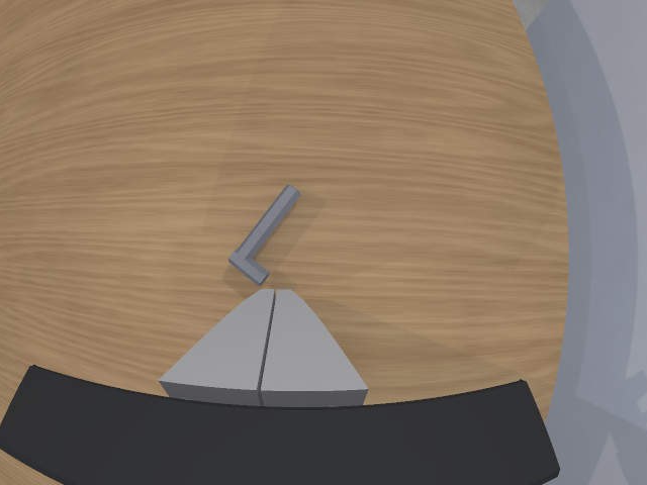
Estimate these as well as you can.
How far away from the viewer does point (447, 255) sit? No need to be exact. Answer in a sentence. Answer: It's 13 cm away.
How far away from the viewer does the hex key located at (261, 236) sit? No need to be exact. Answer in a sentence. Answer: It's 12 cm away.
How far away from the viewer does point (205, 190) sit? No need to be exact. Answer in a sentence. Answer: It's 13 cm away.
